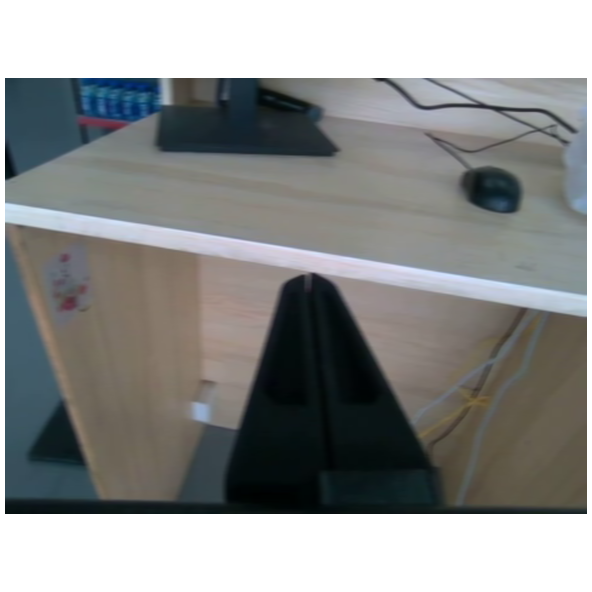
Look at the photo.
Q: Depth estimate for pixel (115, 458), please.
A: About 23.4 in from the camera.
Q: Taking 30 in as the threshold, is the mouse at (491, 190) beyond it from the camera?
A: no
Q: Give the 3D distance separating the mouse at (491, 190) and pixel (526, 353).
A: Somewhere around 21.3 in.
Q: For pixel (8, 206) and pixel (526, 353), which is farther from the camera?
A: Pixel (526, 353) is more distant.
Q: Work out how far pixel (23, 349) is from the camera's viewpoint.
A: I'd estimate 54.1 in.
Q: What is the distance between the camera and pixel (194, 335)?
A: Close to 36.9 in.
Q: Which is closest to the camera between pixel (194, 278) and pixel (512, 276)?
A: Pixel (512, 276) sits closer.
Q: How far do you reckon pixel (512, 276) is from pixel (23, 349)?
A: Straight line: 62.2 in.
